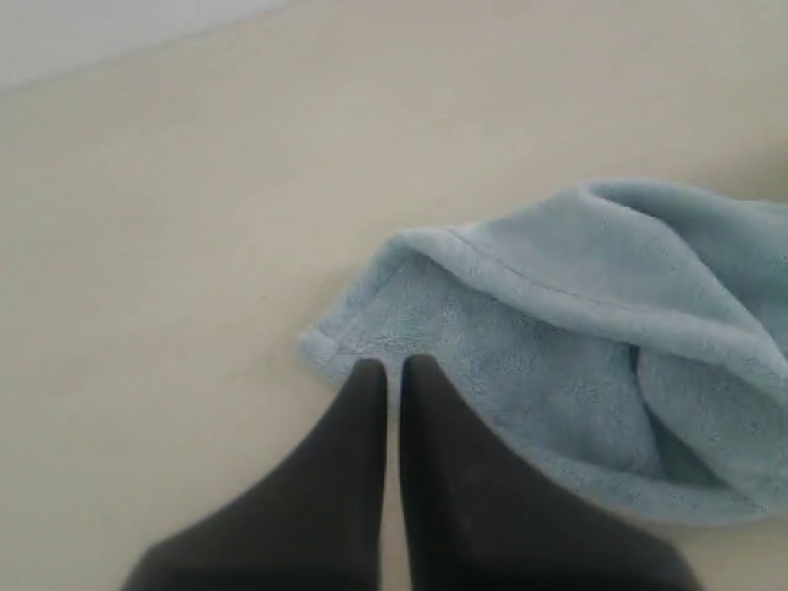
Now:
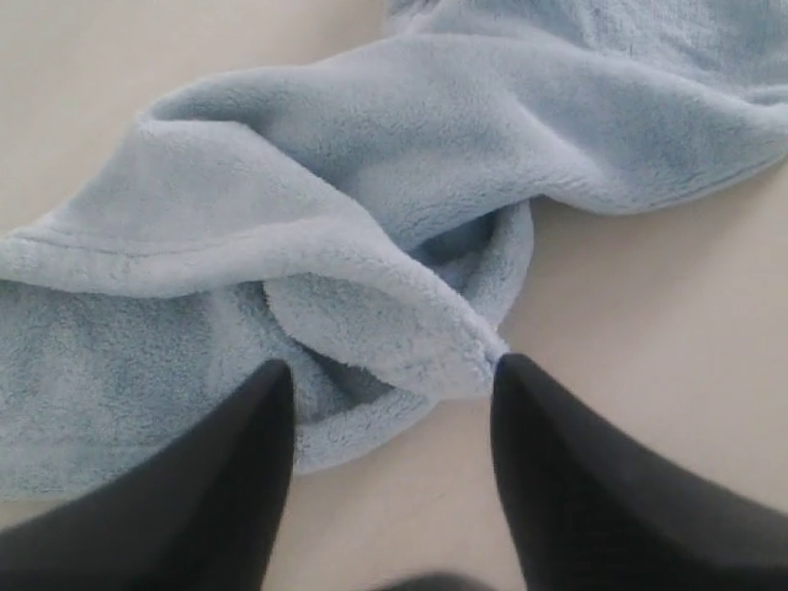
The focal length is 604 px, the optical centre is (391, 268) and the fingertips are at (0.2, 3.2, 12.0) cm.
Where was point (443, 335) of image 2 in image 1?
out of view
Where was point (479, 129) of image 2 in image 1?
out of view
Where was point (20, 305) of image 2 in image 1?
[425, 277]
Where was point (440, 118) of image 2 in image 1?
out of view
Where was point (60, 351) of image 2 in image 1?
[443, 323]
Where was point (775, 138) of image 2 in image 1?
out of view
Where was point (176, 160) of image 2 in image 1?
[605, 231]
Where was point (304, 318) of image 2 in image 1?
[673, 396]
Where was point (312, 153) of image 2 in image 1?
[726, 270]
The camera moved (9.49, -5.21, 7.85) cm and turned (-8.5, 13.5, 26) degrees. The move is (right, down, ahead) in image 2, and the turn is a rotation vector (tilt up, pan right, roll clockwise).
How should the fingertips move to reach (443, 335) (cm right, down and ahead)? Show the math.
Match in image 1: out of view, so can't triangulate
Depth ≈ 18.1 cm
Right of the camera = (x − centre x) × depth ÷ focal length = (443 − 391) × 18.1 ÷ 604 = 1.6 cm
Down from the camera = (y − centre y) × depth ÷ focal length = (335 − 268) × 18.1 ÷ 604 = 2.0 cm
From the fingertips = (right, down, depth) − fingertips = (1.6, 2.0, 18.1) − (0.2, 3.2, 12.0) = (1.4, -1.2, 6.1) cm
Between the fingers? no
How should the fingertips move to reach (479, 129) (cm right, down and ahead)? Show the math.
Match in image 1: out of view, so can't triangulate
Depth ≈ 21.8 cm
Right of the camera = (x − centre x) × depth ÷ focal length = (479 − 391) × 21.8 ÷ 604 = 3.2 cm
Down from the camera = (y − centre y) × depth ÷ focal length = (129 − 268) × 21.8 ÷ 604 = -5.0 cm
From the fingertips = (right, down, depth) − fingertips = (3.2, -5.0, 21.8) − (0.2, 3.2, 12.0) = (3.0, -8.2, 9.8) cm
Between the fingers? no
